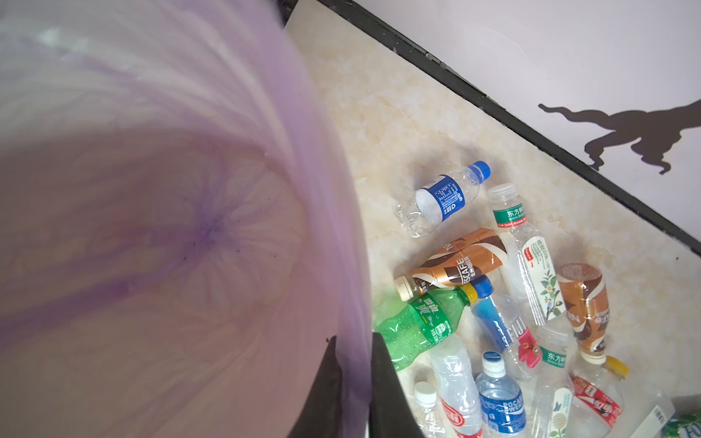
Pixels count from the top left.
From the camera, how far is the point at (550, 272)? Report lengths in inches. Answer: 14.6 inches
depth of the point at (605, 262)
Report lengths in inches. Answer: 18.1 inches
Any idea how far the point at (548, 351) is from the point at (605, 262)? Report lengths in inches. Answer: 8.3 inches
